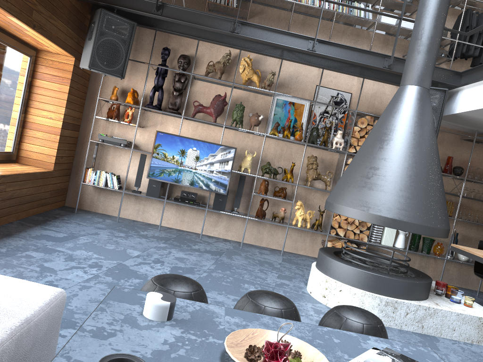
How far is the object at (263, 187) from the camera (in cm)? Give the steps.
Edges: (266, 180), (262, 194)
Real span ≈ 21.0 cm
Span in pixels = √((266 − 262)² + (194 − 180)²) = 15 px
Focal length ≈ 420 px
Distance = focal length × real span ÷ span in pixels = 420 × 21.0 ÷ 15 = 588.0 cm
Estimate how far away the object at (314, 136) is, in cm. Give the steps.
Edges: (316, 125), (312, 144)
Real span ≈ 26.2 cm
Span in pixels = √((316 − 312)² + (144 − 125)²) = 19 px
Distance = focal length × real span ÷ span in pixels = 420 × 26.2 ÷ 19 = 579.2 cm
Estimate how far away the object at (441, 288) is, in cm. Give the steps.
Edges: (441, 281), (439, 295)
Real span ≈ 14.9 cm
Span in pixels = √((441 − 439)² + (295 − 281)²) = 14 px
Distance = focal length × real span ÷ span in pixels = 420 × 14.9 ÷ 14 = 447.0 cm
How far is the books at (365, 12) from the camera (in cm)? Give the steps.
Edges: (364, 5), (365, 18)
Real span ≈ 17.4 cm
Span in pixels = √((365 − 364)² + (18 − 5)²) = 13 px
Distance = focal length × real span ÷ span in pixels = 420 × 17.4 ÷ 13 = 562.2 cm
